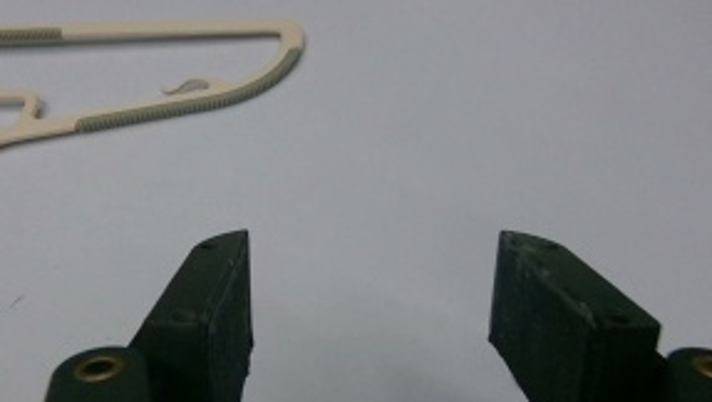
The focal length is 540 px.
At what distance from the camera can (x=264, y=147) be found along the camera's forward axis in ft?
0.854

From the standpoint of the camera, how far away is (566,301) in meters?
0.077

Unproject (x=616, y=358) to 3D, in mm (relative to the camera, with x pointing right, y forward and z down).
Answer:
(33, 70, 20)

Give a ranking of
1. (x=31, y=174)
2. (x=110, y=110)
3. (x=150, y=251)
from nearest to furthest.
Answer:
(x=150, y=251) < (x=31, y=174) < (x=110, y=110)

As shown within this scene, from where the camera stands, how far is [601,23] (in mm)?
347

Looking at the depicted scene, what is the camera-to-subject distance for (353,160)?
0.255m

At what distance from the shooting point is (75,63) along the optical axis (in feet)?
1.012

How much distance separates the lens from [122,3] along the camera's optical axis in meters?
0.358

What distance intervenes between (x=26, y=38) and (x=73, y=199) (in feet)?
0.509

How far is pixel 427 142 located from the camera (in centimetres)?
26.5

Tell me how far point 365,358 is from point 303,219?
6.9 cm

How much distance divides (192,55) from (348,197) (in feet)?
0.478

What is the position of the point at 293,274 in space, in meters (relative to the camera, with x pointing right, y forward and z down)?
(-0.024, 0.209, 0.029)

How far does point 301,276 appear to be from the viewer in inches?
8.22

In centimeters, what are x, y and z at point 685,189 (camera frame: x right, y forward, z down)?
(14.6, 24.7, -0.4)

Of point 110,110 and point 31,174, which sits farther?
point 110,110

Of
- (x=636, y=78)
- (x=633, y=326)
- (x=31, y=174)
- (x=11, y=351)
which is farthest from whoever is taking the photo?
(x=636, y=78)

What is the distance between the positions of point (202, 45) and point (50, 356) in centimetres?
20.5

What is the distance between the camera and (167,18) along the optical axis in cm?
34.6

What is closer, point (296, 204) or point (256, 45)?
point (296, 204)

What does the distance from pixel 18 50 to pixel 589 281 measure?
13.77 inches

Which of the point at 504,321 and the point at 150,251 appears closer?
the point at 504,321

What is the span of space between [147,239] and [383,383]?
0.374ft
